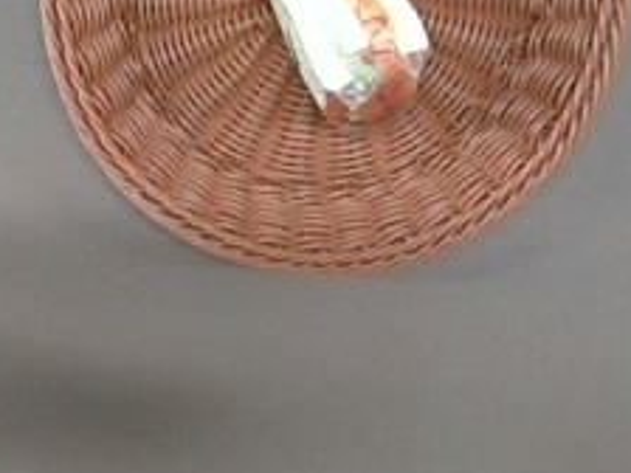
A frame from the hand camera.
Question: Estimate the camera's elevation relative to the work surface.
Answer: 63 centimeters.

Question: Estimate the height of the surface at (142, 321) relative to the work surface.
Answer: 0 centimeters.

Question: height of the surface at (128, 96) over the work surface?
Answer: 2 centimeters.

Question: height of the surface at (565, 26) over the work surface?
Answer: 3 centimeters.

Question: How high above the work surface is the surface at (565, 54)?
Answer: 4 centimeters.

